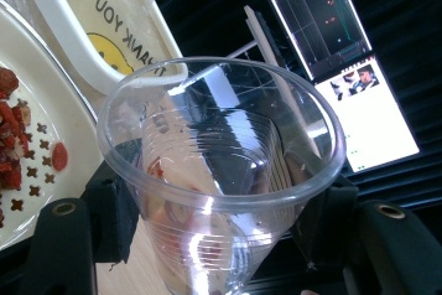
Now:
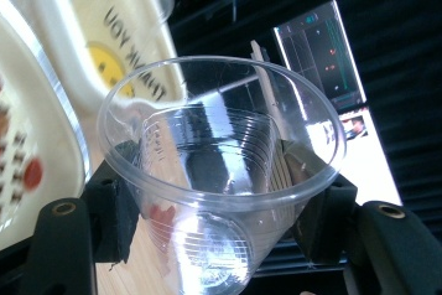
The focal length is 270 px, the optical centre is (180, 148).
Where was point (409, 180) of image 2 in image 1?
[425, 123]
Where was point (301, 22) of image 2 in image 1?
out of view
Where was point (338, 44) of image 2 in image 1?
out of view
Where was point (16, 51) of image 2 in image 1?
[24, 45]
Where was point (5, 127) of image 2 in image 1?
[28, 115]
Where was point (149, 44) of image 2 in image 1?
[143, 22]
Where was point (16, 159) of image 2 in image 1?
[43, 144]
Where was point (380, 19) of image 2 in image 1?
out of view
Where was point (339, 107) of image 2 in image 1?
[345, 60]
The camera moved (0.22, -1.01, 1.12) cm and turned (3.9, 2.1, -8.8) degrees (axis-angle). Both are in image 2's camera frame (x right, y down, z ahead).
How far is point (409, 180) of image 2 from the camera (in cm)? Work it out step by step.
Same point in image 1: (425, 123)
Lens distortion: small
Corrected for the turn = (425, 123) rotated by (-3.9, -2.1, 8.8) degrees = (407, 178)
Shift in x = 407 − 409 = -2 px, too small to triangulate
Depth ≈ 166.4 cm
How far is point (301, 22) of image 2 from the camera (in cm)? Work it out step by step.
Same point in image 1: out of view, so can't triangulate
Depth ≈ 161.4 cm
